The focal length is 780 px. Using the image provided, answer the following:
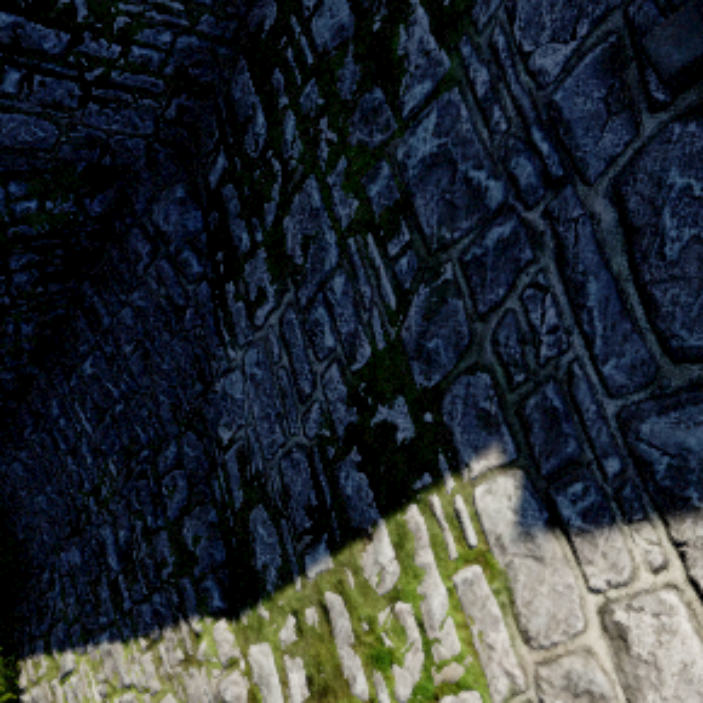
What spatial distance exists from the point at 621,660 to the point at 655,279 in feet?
7.27

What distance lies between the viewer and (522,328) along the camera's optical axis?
576 cm

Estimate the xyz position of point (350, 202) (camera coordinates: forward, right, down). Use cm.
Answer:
(753, -9, -127)

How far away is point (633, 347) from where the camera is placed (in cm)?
509

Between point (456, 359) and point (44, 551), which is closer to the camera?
point (456, 359)

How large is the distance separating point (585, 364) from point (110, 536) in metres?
7.31

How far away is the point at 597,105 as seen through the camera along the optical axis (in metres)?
5.56

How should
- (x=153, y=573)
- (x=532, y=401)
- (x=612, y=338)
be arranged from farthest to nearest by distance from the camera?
1. (x=153, y=573)
2. (x=532, y=401)
3. (x=612, y=338)

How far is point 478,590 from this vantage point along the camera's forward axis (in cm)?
572

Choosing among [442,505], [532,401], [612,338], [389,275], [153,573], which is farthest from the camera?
[153,573]

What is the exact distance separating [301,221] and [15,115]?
3.99 meters

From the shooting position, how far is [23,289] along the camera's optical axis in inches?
423

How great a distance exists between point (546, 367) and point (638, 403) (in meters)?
0.71

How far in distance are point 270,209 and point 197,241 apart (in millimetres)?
1599

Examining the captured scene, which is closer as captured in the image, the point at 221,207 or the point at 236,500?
the point at 236,500

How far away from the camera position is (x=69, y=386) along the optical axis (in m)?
11.5

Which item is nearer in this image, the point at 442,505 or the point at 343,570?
the point at 442,505

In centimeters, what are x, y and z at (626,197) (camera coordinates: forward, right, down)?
(529, 153, -83)

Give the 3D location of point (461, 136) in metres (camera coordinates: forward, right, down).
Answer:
(6.48, 0.72, -1.51)

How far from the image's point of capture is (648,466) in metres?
4.88

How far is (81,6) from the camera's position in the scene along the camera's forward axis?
28.3 feet

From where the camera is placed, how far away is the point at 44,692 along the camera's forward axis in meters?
10.8

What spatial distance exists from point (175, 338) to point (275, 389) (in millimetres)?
2344
